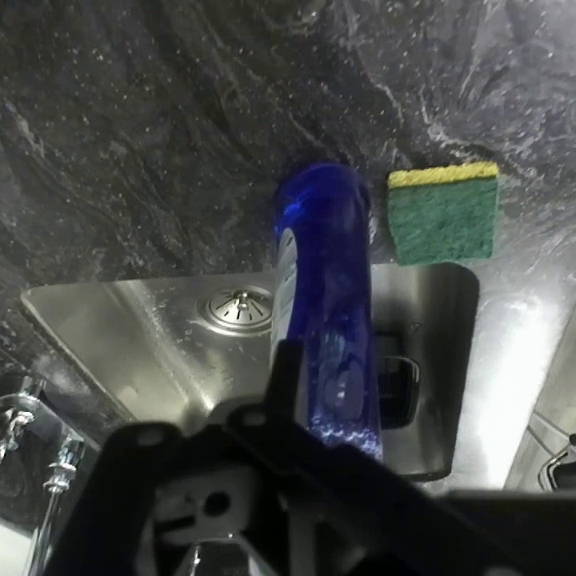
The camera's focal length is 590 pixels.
Horizontally in the image, the green-and-yellow sponge is, relative to the round drain, to the right.
Carrying the bottle to the green-and-yellow sponge means a horizontal move to the right in the frame.
the on-screen vertical direction for getting the round drain to the green-and-yellow sponge is up
The vertical direction in the picture that takes the bottle to the green-and-yellow sponge is up.
The depth of the round drain relative to the green-and-yellow sponge, from the camera's perspective: farther.
toward the round drain, the camera-relative depth direction for the bottle: farther
